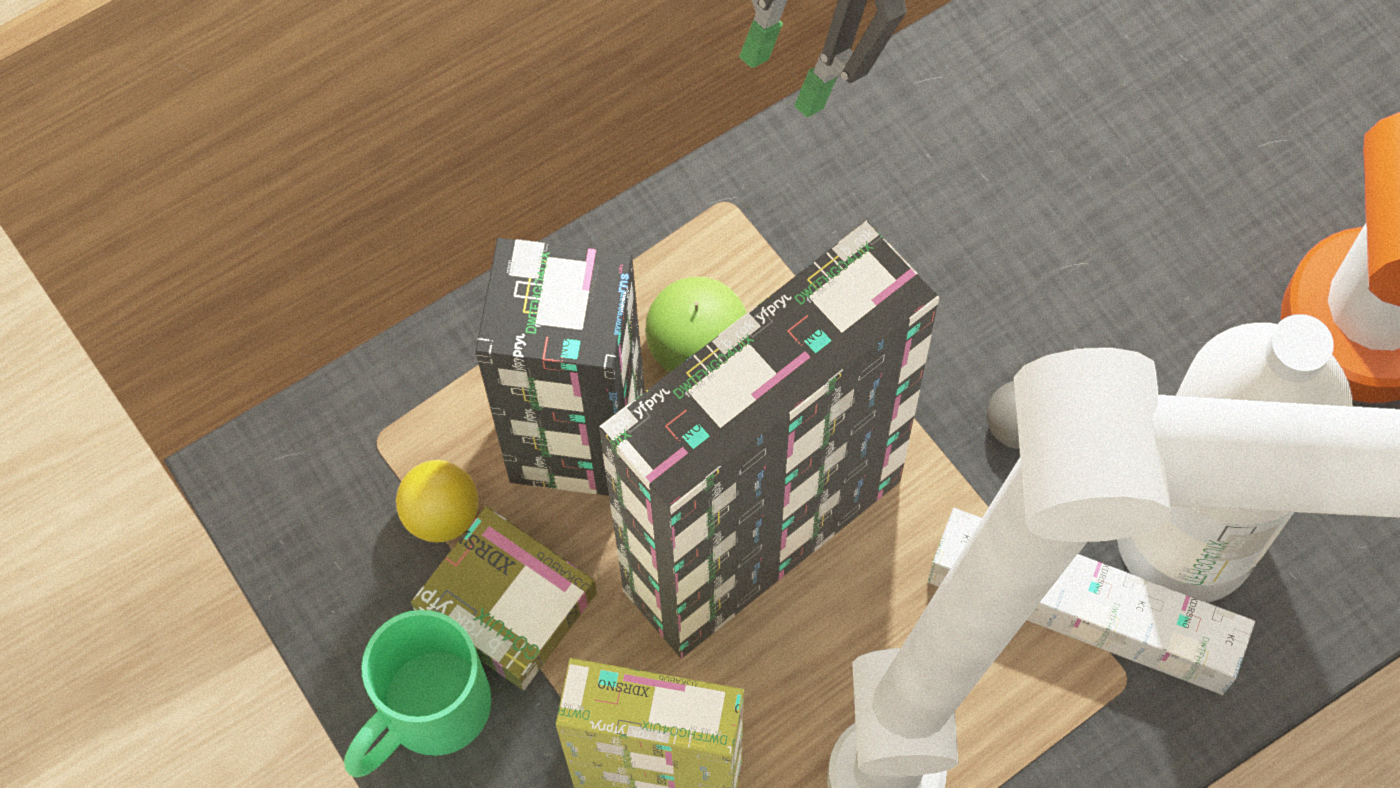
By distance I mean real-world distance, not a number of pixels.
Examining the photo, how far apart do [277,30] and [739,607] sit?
1.489ft

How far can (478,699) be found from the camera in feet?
4.470

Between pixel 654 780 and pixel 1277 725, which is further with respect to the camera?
pixel 1277 725

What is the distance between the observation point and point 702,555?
1266mm

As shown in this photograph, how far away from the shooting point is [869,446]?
1.336 m

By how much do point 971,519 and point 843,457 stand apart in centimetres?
13.2

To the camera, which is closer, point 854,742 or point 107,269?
point 854,742

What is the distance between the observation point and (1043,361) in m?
0.846

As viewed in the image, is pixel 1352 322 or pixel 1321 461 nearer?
pixel 1321 461

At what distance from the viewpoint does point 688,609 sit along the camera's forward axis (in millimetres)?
1337

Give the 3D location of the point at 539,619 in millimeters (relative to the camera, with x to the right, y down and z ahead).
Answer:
(-96, 135, 1402)

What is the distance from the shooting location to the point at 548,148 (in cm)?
178.0

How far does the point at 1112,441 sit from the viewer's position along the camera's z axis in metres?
0.827

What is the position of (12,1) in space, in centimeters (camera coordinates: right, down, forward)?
(-76.8, -43.8, 260.9)

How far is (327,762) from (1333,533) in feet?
3.827

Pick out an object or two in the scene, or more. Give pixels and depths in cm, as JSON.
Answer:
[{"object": "box", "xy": [1127, 616], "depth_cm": 138.6}, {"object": "ball", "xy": [437, 501], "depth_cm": 140.9}]

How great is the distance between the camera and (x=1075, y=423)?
831mm

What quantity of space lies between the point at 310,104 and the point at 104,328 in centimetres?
23.1
